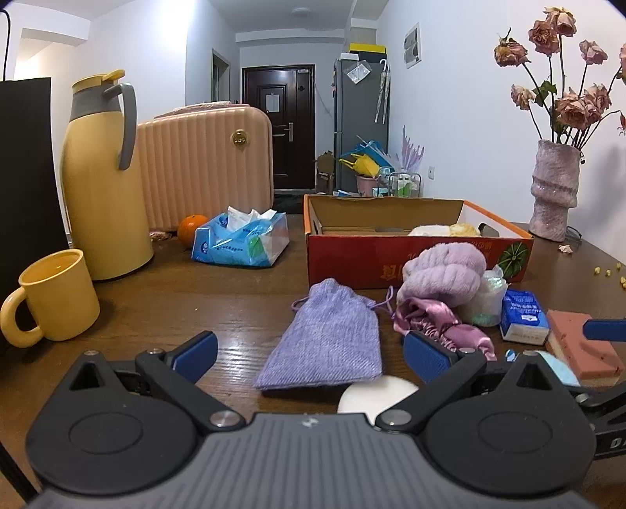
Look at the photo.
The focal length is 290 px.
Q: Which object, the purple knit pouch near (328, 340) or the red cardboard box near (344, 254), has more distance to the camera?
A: the red cardboard box
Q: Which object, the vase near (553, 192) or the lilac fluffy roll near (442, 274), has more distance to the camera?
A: the vase
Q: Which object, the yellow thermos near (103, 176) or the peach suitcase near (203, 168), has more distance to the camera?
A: the peach suitcase
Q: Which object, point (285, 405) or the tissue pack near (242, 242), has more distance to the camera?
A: the tissue pack near (242, 242)
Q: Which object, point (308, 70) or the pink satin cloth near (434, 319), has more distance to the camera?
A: point (308, 70)
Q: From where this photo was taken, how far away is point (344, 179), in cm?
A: I'd say 304 cm.
